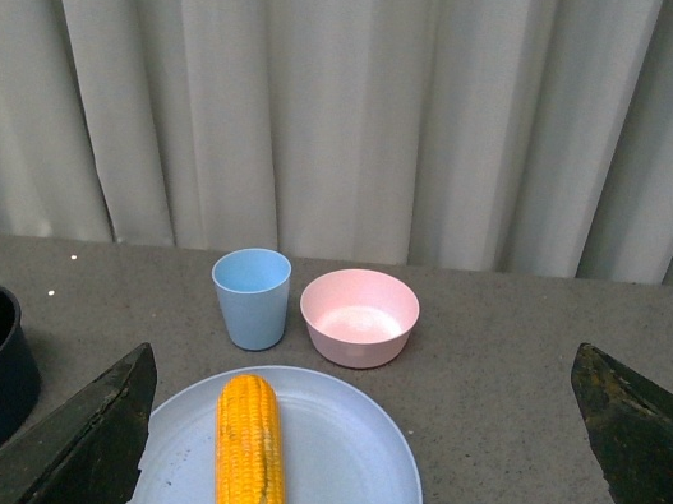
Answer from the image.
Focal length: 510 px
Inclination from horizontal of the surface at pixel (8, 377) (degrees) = 86
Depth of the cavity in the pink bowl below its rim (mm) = 42
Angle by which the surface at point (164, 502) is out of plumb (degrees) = 85
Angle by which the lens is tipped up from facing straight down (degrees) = 59
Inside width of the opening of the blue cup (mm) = 69
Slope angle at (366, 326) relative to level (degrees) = 5
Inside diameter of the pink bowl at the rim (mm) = 110
